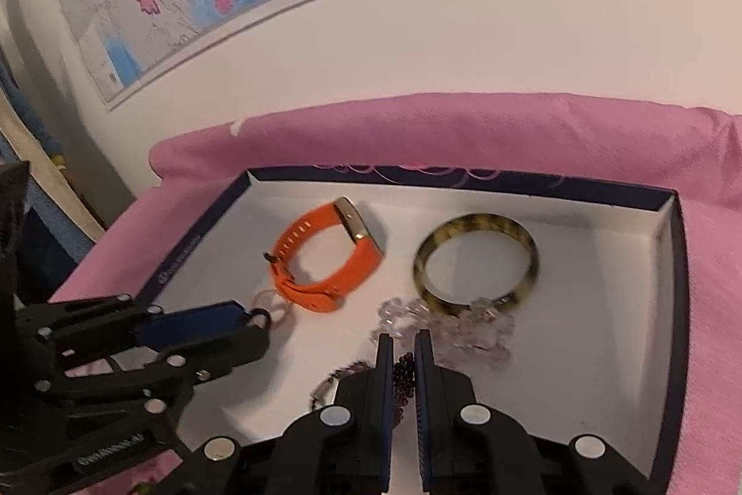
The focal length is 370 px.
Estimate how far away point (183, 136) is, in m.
0.435
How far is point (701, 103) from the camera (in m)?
0.156
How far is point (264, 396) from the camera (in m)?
0.165
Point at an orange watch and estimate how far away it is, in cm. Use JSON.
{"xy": [319, 297], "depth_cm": 17.8}
